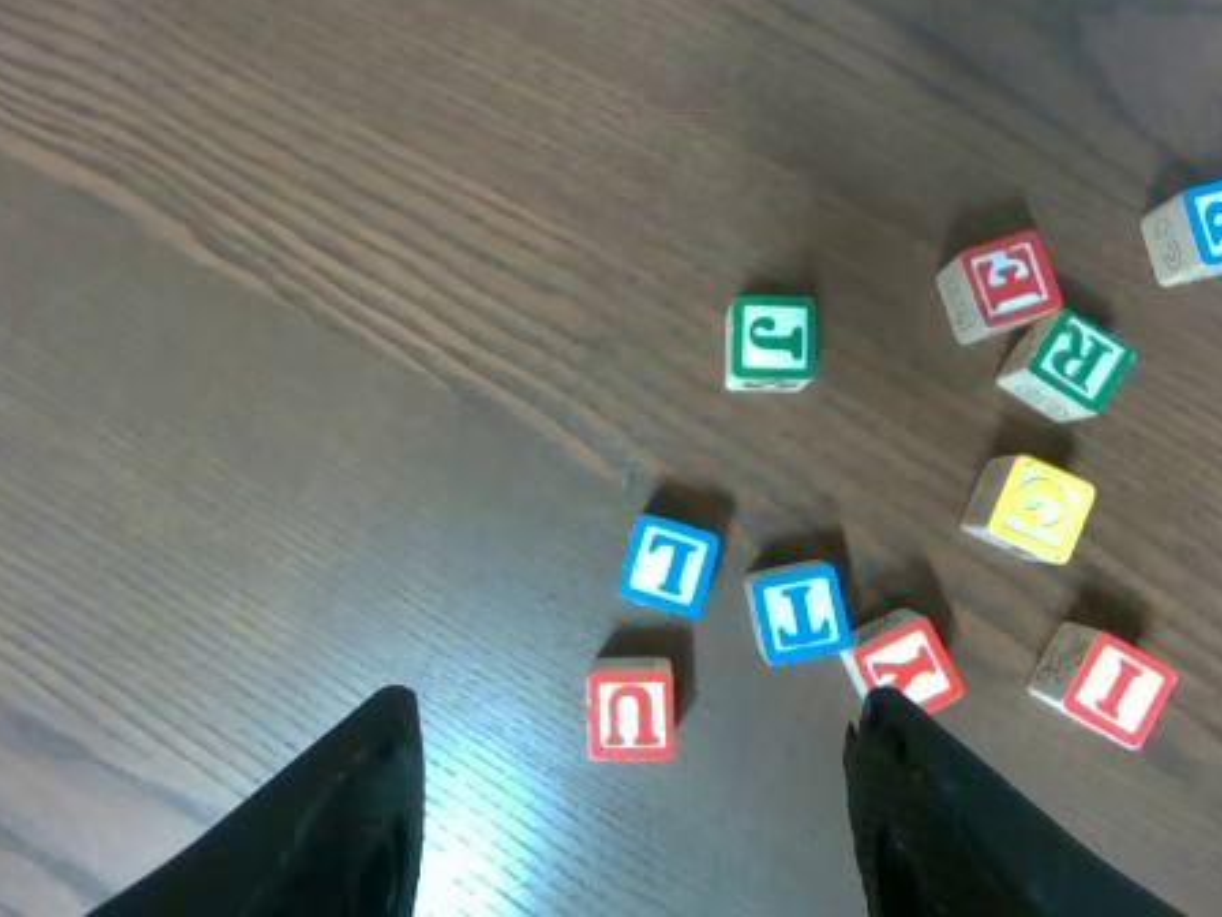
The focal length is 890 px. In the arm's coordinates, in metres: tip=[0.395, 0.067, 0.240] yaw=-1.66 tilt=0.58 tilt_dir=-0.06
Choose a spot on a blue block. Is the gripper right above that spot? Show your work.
Blue block: pixel (672, 549)
Going straight down, the gripper lands at: (632, 598)
Gap right in the picture ≈ 0.014 m
Gap up in the picture ≈ 0.017 m
Picture right, in the arm's axes = (cos(yaw), sin(yaw)) = (cos(-1.66), sin(-1.66)) = (-0.089, -0.996)
Picture up, in the arm's axes = (-sin(yaw), cos(yaw)) = (0.996, -0.089)
Move = gap right * picture right + gap up * picture up = 0.014 * (-0.089, -0.996) + 0.017 * (0.996, -0.089) = (0.016, -0.015) m
Target = tip + move = (0.395, 0.067) + (0.016, -0.015) = (0.411, 0.052) m
Length of the move = sqrt(0.016^2 + (-0.015)^2) = 0.022 m
Lined up (within 0.02 m)? 0.022 >= 0.02, so no
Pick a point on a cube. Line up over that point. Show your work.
Cube: pixel (1103, 683)
Going straight down, the gripper lands at: (632, 598)
Gap right in the picture ≈ 0.162 m
Gap up in the picture ≈ -0.027 m
Picture right, in the arm's axes = (cos(yaw), sin(yaw)) = (cos(-1.66), sin(-1.66)) = (-0.089, -0.996)
Picture up, in the arm's axes = (-sin(yaw), cos(yaw)) = (0.996, -0.089)
Move = gap right * picture right + gap up * picture up = 0.162 * (-0.089, -0.996) + (-0.027) * (0.996, -0.089) = (-0.041, -0.159) m
Target = tip + move = (0.395, 0.067) + (-0.041, -0.159) = (0.354, -0.092) m
Length of the move = sqrt((-0.041)^2 + (-0.159)^2) = 0.164 m
Lined up already (within 0.02 m)? 0.164 >= 0.02, so no
